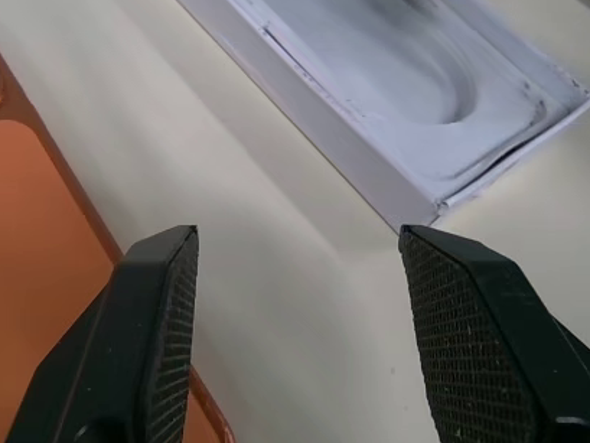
closer one? point (475, 365) / point (525, 75)
point (475, 365)

Checking: how far is point (9, 62) from my camera right now (mm)? Digits only.
179

What's the camera depth reading for point (466, 25) (mm)? Digits only.
230

Which is nearer to the camera, would you say: point (401, 22) or point (149, 196)?
point (149, 196)

